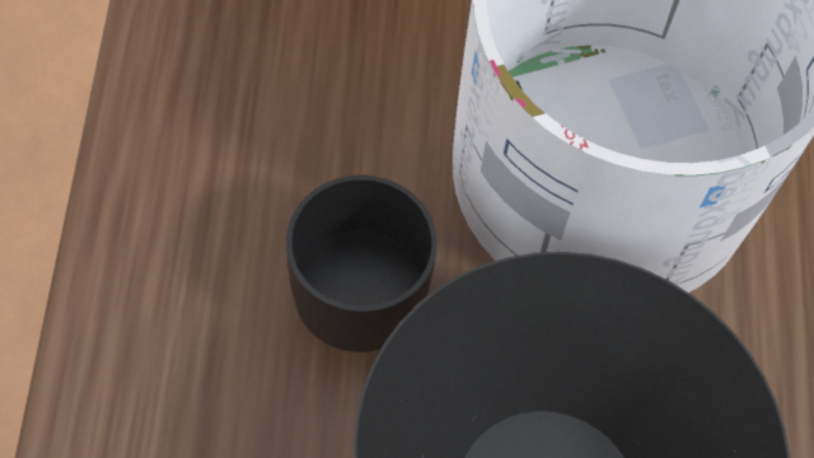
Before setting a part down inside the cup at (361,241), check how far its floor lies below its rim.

approx. 4.1 cm

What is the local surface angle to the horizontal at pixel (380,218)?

approx. 87°

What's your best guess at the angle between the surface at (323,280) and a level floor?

approx. 0°

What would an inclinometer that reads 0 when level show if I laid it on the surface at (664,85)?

approx. 0°

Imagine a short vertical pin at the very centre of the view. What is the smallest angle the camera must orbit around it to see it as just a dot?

approx. 27°

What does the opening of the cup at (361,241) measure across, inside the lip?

approx. 5.4 cm

